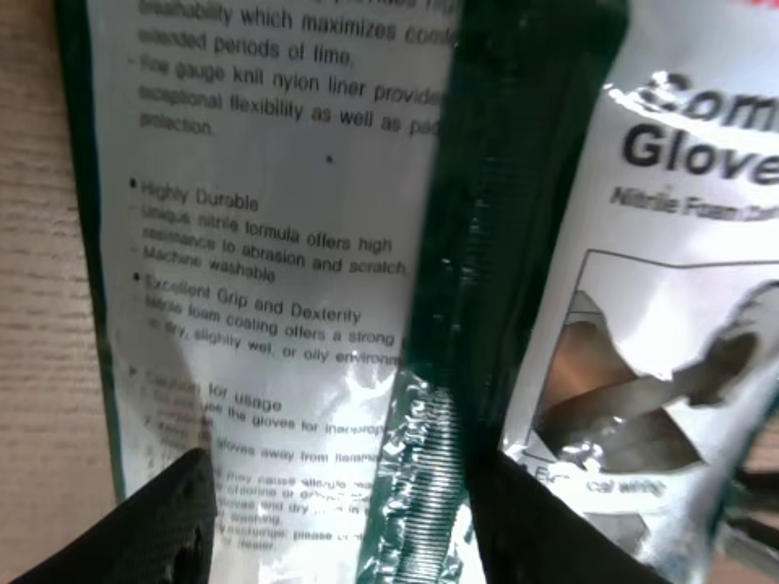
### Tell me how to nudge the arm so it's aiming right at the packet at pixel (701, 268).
Right: 2.4 inches, up: 1.5 inches.

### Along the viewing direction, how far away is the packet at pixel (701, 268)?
About 3.5 inches.

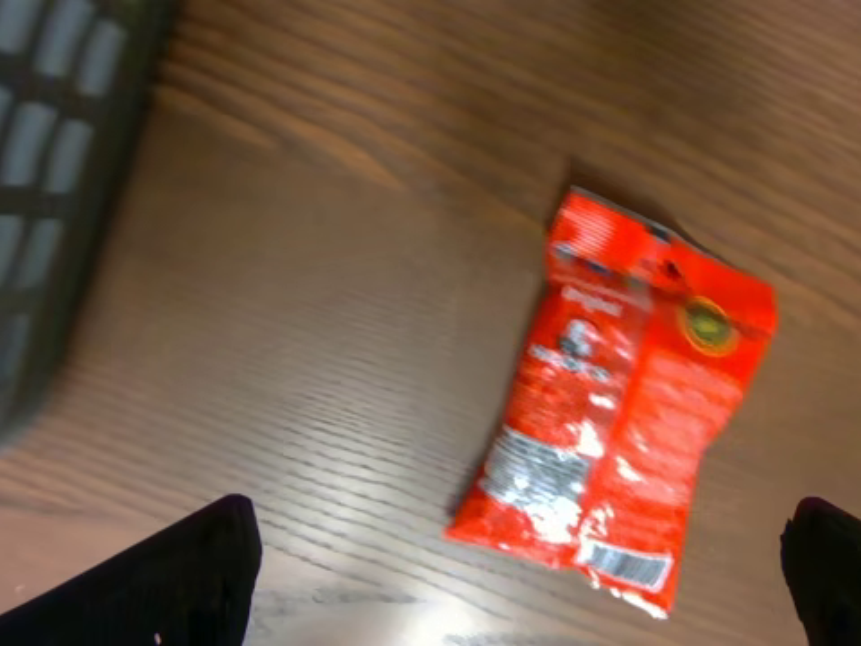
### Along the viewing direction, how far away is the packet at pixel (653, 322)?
About 9.8 inches.

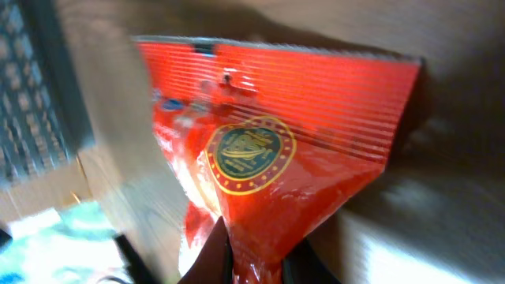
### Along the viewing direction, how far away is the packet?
About 3.8 inches.

